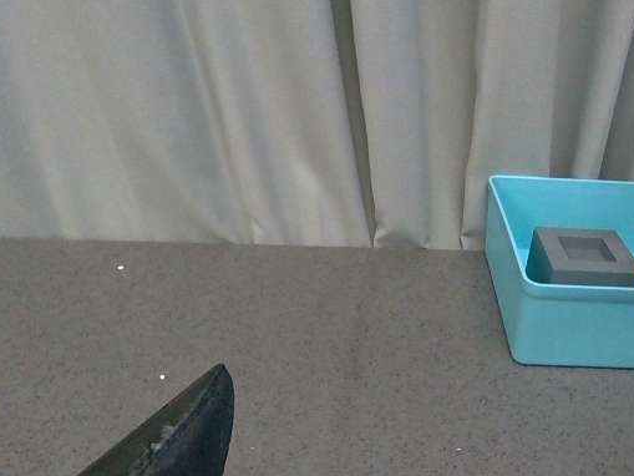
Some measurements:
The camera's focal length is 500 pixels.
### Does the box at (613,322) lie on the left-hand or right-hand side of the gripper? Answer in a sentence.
In the photo, the box at (613,322) is found to the right of the gripper.

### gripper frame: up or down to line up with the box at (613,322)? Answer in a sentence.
In the gripper frame, the vertical direction toward the box at (613,322) is down.

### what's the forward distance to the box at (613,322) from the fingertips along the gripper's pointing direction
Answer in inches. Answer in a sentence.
Along where the gripper points, the separation between its tips and the box at (613,322) is 11.4 in.

